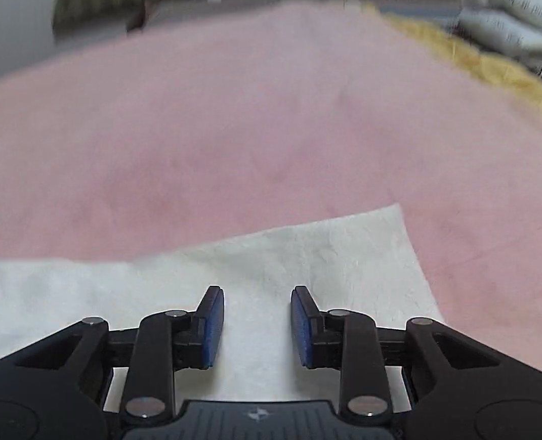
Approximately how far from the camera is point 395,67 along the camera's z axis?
46.3 cm

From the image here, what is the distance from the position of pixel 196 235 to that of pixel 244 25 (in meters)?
0.515

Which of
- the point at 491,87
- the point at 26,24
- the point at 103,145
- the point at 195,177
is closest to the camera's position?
the point at 195,177

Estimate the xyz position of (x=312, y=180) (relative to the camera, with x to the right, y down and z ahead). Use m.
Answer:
(0.032, -0.030, 0.288)

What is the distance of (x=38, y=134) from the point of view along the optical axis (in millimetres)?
394

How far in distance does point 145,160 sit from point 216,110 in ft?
0.338

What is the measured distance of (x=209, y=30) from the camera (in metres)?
0.614

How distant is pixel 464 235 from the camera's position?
0.236 meters

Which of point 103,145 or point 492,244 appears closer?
point 492,244

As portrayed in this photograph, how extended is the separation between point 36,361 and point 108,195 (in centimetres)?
24.4

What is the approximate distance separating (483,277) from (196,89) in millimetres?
368

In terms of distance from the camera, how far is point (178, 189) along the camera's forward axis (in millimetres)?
290

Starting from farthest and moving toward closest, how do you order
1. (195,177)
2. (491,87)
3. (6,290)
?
(491,87)
(195,177)
(6,290)

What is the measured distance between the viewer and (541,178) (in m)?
0.278

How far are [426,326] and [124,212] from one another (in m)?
0.243

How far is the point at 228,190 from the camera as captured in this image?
11.20 inches

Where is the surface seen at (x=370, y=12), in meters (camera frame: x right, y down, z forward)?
(0.220, -0.454, 0.724)

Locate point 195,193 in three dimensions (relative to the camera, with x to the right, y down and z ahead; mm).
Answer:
(-58, -20, 286)

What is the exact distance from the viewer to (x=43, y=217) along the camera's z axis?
0.280m

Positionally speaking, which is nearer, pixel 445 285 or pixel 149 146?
pixel 445 285

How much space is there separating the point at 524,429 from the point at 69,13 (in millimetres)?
1659

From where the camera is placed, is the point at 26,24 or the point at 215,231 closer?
the point at 215,231

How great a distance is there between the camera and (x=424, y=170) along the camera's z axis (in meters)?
0.290
